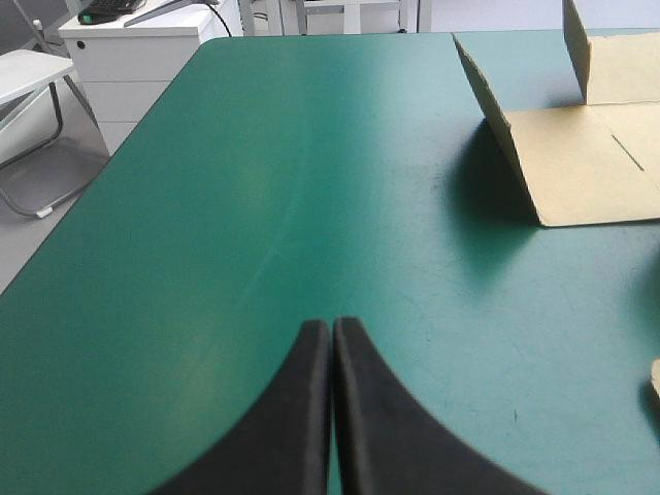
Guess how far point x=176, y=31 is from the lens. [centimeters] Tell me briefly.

Close to 140.2 centimetres.

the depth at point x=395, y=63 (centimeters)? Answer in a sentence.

That's 65.2 centimetres.

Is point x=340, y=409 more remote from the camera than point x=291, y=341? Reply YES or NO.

NO

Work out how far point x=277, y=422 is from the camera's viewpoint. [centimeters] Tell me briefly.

About 7.6 centimetres from the camera.

